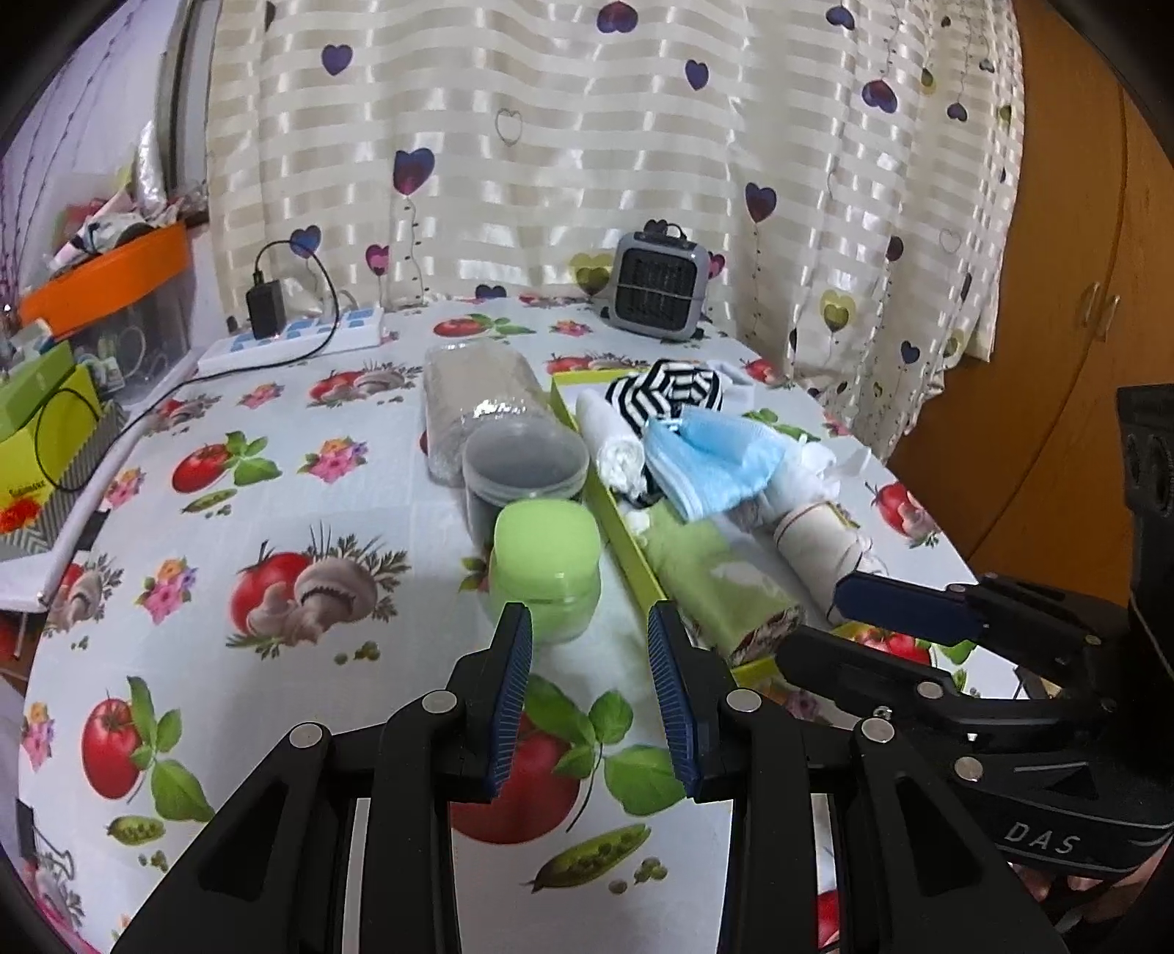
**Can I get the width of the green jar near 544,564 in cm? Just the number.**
4.8

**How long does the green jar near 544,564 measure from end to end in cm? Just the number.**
6.9

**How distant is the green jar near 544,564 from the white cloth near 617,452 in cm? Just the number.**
9.4

